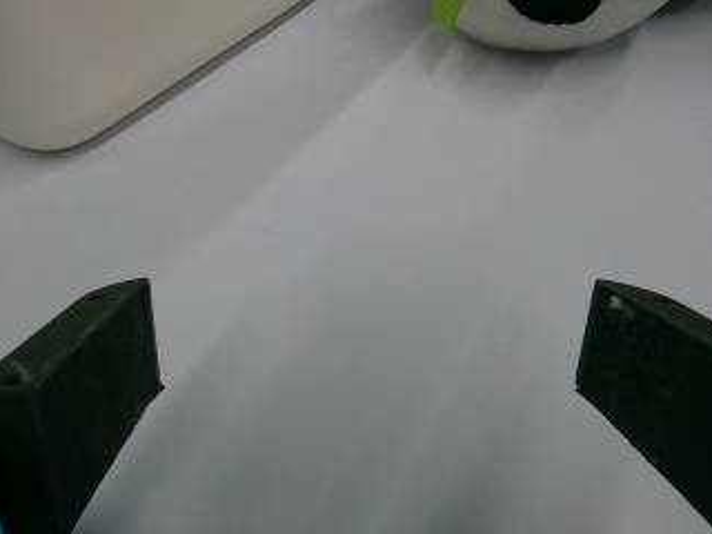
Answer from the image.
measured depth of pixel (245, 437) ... 15.0 cm
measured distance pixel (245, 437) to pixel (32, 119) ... 17.5 cm
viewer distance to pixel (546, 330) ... 17.3 cm
